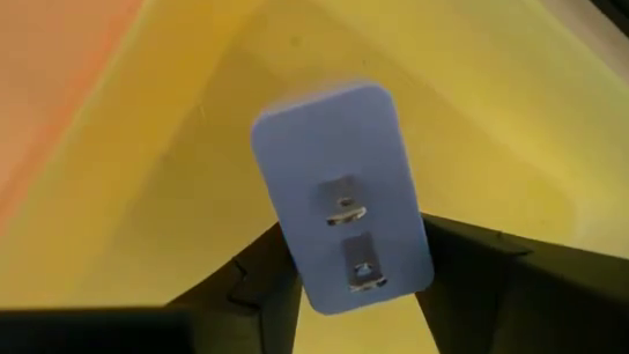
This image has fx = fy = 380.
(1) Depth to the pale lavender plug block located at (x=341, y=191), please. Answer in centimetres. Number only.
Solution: 7.7
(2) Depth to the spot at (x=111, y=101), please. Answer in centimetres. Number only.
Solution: 13.1
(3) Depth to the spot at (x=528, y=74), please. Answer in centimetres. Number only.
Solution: 15.0
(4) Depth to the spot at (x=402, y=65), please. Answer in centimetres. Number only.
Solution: 14.2
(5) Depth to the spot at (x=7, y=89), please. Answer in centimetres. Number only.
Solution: 12.5
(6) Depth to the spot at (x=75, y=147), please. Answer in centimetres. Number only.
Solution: 13.2
